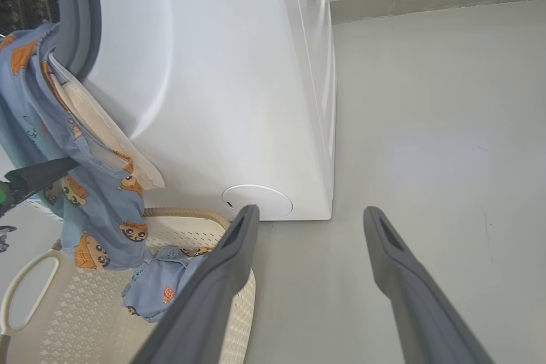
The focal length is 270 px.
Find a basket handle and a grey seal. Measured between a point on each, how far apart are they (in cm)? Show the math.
Basket handle: pixel (28, 267), depth ≈ 31.4 cm
Grey seal: pixel (79, 25), depth ≈ 21.1 cm
Offset across the image ≈ 28.7 cm
Depth offset = 31.4 - 21.1 = 10.3 cm
Straight-line distance = sqrt(offset across the image^2 + depth offset^2) = sqrt(28.7^2 + 10.3^2) = 30.5 cm
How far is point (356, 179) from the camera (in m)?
0.468
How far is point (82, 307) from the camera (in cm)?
35.9
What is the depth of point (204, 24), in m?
0.189
